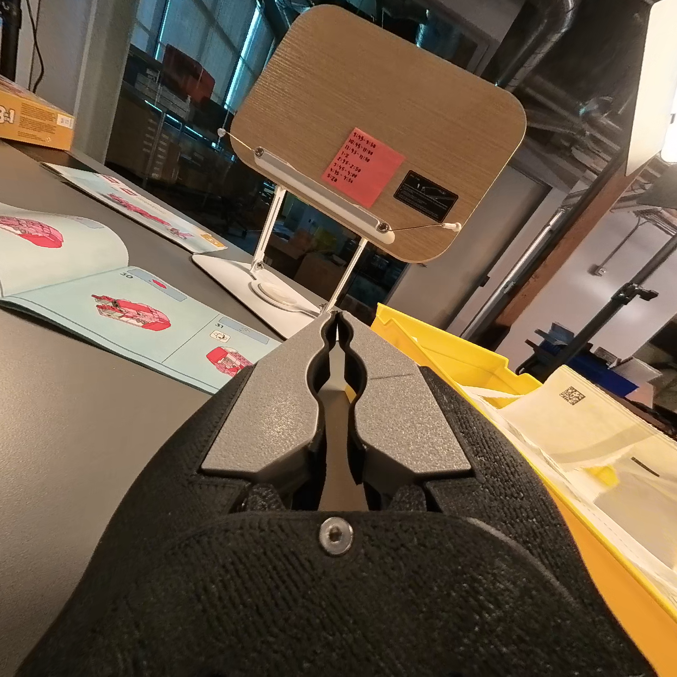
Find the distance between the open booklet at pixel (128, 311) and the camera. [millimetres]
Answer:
I'd estimate 232 mm.
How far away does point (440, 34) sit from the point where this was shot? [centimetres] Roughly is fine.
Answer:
It's roughly 280 cm from the lens.
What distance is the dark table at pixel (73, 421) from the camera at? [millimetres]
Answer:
Depth: 143 mm.
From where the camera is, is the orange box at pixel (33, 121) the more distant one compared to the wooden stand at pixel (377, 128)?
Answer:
yes
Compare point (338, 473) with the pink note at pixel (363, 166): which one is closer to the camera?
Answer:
Point (338, 473), I think.
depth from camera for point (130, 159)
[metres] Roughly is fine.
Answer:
Estimated at 3.06 m.
